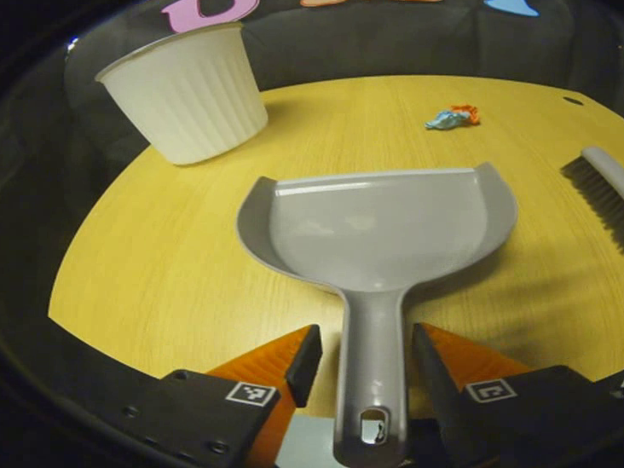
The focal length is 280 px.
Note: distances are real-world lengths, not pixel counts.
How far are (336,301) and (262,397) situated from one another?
0.10 m

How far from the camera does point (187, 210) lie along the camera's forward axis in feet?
0.92

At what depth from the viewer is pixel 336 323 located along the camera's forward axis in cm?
15.9

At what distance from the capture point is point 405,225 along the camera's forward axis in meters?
0.19

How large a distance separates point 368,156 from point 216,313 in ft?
0.70

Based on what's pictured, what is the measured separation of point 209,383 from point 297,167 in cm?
24.3

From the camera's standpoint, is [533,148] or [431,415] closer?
[431,415]

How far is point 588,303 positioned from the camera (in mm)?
105

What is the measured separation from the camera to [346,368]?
0.11 metres

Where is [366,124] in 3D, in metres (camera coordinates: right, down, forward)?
(0.063, -0.155, 0.311)

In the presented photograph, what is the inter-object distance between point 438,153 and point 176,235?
0.28 meters

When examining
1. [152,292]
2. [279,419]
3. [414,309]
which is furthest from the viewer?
[152,292]

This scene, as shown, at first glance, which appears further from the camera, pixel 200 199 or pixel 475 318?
pixel 200 199

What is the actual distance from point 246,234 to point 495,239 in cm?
16.4

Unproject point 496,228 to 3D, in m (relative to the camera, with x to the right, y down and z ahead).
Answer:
(0.119, -0.004, 0.148)

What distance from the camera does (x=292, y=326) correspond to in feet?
0.54

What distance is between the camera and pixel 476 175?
0.628 feet

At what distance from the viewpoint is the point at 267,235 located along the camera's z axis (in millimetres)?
208

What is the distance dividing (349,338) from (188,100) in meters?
0.31

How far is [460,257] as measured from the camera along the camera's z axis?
15.7 cm

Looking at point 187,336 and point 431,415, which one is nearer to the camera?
point 431,415

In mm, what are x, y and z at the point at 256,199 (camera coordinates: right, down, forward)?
(-46, -31, 218)

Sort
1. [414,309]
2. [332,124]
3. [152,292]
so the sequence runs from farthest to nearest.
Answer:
[332,124] > [152,292] > [414,309]
